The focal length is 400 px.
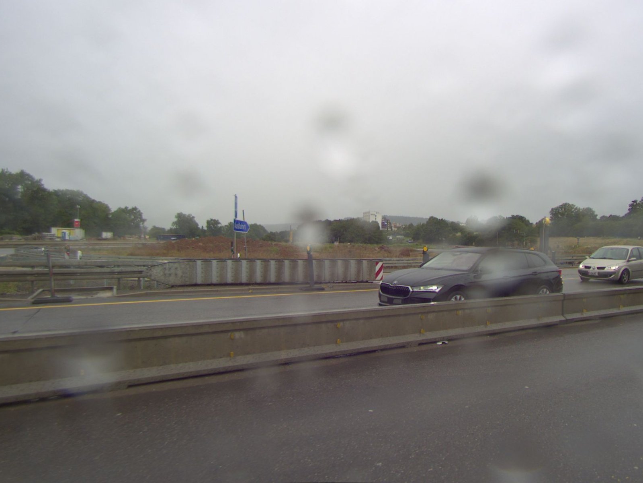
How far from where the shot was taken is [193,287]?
12103 millimetres

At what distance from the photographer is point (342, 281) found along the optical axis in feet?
48.2

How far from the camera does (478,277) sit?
6870mm

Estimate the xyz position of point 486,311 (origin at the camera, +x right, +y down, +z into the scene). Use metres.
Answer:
(2.85, 1.16, 6.74)

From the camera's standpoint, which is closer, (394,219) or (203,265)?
(203,265)

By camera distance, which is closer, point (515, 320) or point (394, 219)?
point (515, 320)

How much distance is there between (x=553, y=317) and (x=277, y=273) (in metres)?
9.25

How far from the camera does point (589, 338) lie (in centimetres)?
911

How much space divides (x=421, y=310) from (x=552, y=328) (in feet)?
10.1

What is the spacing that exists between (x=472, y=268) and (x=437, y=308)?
1.01 m

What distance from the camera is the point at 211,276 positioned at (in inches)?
545

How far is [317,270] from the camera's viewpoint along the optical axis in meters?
14.8

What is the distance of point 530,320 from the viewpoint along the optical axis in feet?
24.1

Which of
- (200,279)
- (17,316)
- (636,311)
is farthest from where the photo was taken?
(200,279)

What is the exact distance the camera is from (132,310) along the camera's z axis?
837 centimetres

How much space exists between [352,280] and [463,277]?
8714 millimetres

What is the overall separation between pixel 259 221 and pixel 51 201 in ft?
36.4

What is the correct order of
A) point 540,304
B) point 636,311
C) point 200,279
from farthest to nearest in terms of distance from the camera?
point 200,279, point 636,311, point 540,304

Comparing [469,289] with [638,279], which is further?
[638,279]

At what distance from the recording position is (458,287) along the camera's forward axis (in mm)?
6731

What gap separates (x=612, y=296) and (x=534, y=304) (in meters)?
2.90

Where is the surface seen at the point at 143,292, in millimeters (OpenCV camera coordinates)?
(-5031, 1373, 11353)

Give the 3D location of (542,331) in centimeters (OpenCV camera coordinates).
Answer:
(483, 189, 845)
